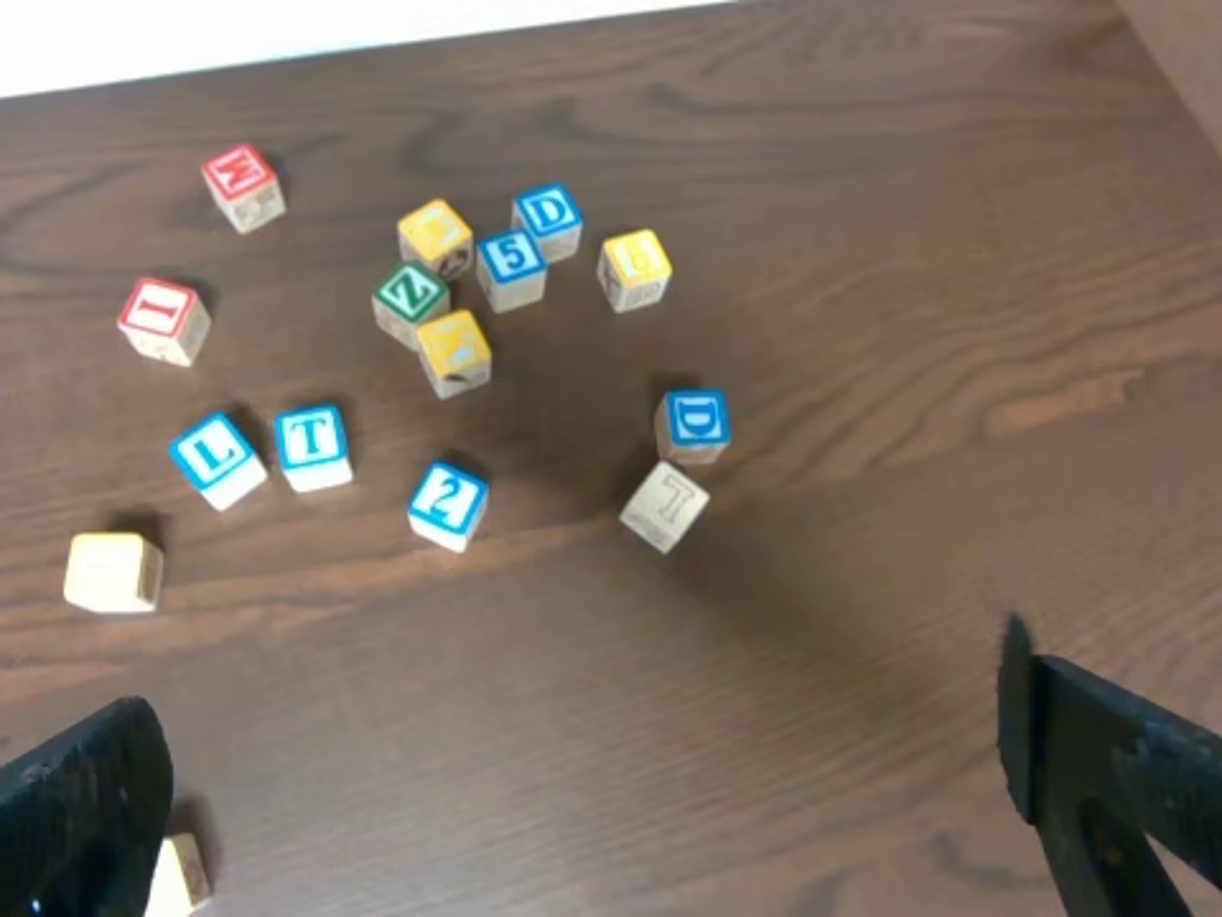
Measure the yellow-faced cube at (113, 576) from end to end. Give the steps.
Physical span: about 3.5 cm
Edge pixels: (113, 533), (113, 612)
Apparent span = 612 - 533 = 79 px
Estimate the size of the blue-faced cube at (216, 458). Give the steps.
Physical span: about 3.9 cm
Edge pixels: (194, 429), (243, 494)
Apparent span = sqrt((243 - 194)^2 + (494 - 429)^2) = 81 px
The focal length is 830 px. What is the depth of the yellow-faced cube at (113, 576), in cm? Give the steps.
Distance = focal length * physical span / apparent span = 830 * 3.5 / 79 = 36.8 cm
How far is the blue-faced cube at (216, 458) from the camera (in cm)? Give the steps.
Distance = focal length * physical span / apparent span = 830 * 3.9 / 81 = 40.0 cm
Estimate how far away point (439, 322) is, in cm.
42.7
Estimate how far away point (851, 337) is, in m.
0.492
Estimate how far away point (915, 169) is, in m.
0.547
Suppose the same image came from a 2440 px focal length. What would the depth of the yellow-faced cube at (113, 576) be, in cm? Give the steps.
Distance = focal length * physical span / apparent span = 2440 * 3.5 / 79 = 108.1 cm
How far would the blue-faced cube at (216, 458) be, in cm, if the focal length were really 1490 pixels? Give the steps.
Distance = focal length * physical span / apparent span = 1490 * 3.9 / 81 = 71.7 cm
